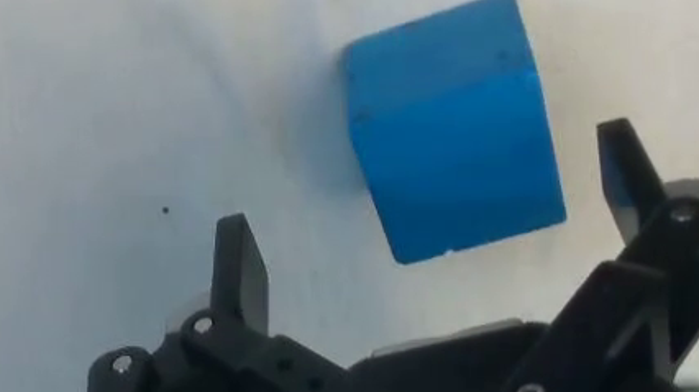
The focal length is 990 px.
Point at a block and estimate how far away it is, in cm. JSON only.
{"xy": [448, 118], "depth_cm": 25.9}
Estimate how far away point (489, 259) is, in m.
0.35
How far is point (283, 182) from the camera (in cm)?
33.1
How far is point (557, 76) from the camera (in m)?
0.30
